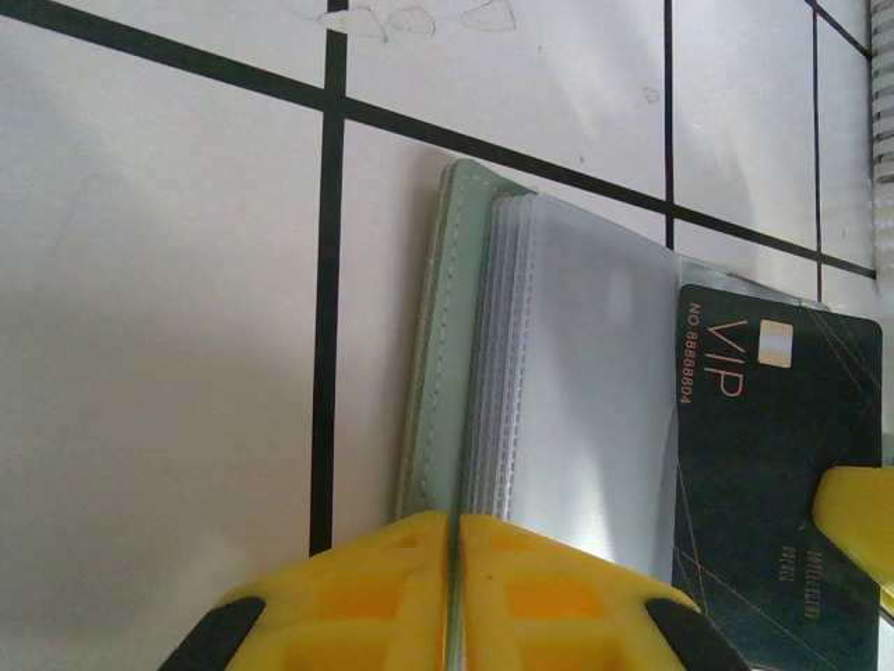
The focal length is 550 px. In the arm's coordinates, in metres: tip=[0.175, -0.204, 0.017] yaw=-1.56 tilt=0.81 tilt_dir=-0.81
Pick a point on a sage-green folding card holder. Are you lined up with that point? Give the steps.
Sage-green folding card holder: at (430, 378)
Going straight down, the gripper lands at: (420, 527)
Gap right in the image: about -0.003 m
Gap up in the image: about 0.028 m
Image right, in the arm's axes = (cos(yaw), sin(yaw)) = (cos(-1.56), sin(-1.56)) = (0.011, -1.000)
Image up, in the arm's axes = (-sin(yaw), cos(yaw)) = (1.000, 0.011)
Move = gap right * image right + gap up * image up = -0.003 * (0.011, -1.000) + 0.028 * (1.000, 0.011) = (0.028, 0.003) m
Goal = tip + move = (0.175, -0.204) + (0.028, 0.003) = (0.203, -0.201) m
Length of the move = sqrt(0.028^2 + 0.003^2) = 0.028 m
Lined up (within 0.02 m)? 0.028 >= 0.02, so no
